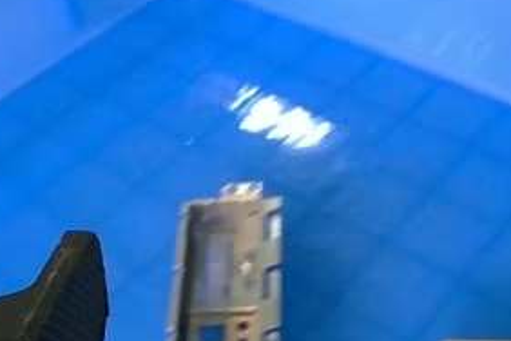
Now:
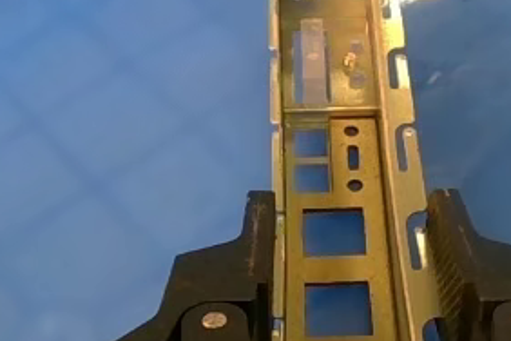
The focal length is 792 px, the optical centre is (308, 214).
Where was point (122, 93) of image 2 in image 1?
hidden
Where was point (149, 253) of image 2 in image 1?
out of view
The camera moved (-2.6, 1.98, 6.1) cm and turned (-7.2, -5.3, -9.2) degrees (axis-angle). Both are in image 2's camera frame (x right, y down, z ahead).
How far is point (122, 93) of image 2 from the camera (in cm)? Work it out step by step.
In image 1: hidden, so can't triangulate
Depth: about 22.8 cm
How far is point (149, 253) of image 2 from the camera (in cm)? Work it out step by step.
In image 1: out of view, so can't triangulate
Depth: about 19.6 cm
